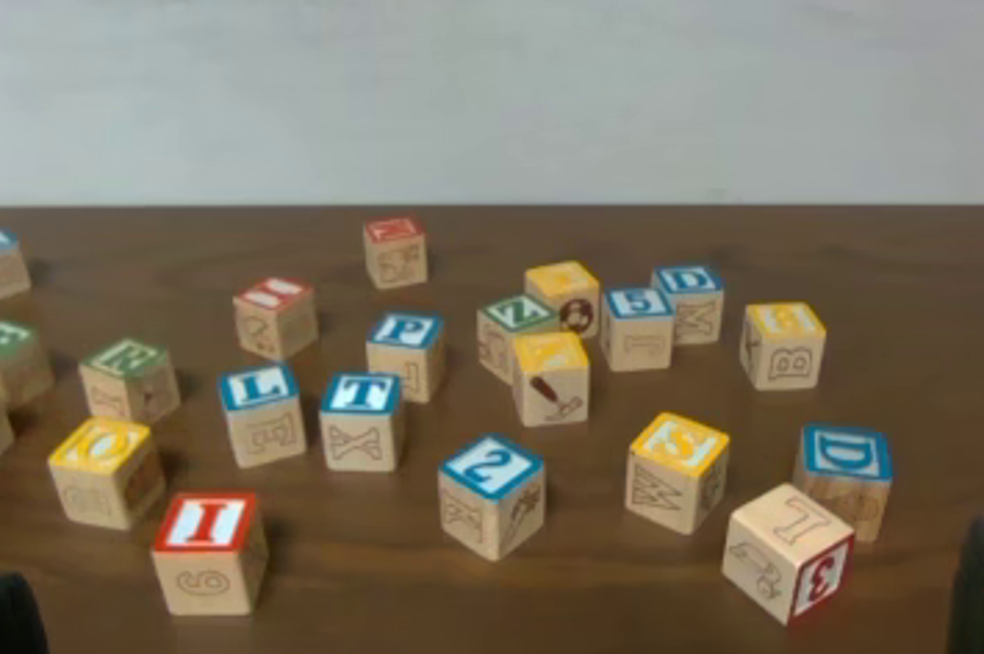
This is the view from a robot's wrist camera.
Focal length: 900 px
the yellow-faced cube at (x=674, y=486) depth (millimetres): 340
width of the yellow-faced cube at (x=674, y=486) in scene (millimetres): 37
